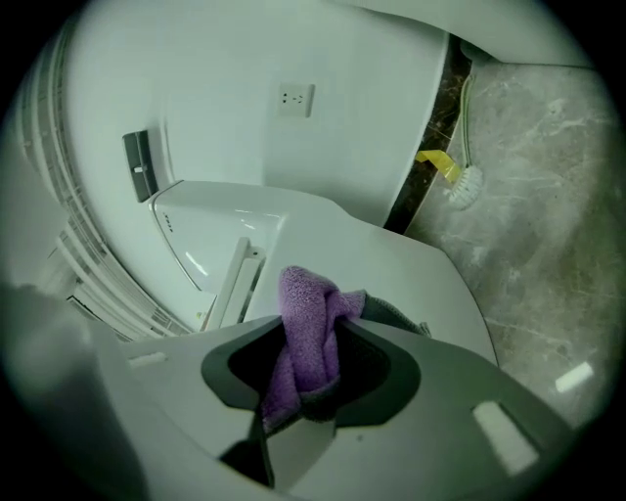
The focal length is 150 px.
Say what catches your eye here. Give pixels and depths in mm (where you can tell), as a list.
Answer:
- tank (215, 235): 264 mm
- yellow-handled brush (460, 180)
- cloth (307, 329): 80 mm
- lid (412, 274): 215 mm

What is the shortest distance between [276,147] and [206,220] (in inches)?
11.36

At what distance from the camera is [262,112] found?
0.310 m

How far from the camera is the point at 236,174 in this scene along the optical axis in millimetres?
434

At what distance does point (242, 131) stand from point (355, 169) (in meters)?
0.356

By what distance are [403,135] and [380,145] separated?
0.238 feet

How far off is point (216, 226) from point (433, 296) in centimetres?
39.9

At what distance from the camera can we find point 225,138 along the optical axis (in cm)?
35.6

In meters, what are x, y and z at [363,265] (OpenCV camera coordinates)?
(0.071, 0.027, 0.200)

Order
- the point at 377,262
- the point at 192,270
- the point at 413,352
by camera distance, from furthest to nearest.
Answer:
the point at 192,270 > the point at 377,262 > the point at 413,352

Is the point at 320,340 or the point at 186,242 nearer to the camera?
the point at 320,340

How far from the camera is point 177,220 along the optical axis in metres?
0.246

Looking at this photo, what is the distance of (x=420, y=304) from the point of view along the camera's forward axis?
0.176m

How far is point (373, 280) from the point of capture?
18.6 centimetres

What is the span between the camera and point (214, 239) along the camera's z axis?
271 millimetres

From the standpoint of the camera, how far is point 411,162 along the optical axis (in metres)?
0.354

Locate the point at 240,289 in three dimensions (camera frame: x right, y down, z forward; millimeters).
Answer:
(-73, 43, 138)

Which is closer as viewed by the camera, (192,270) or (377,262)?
(377,262)
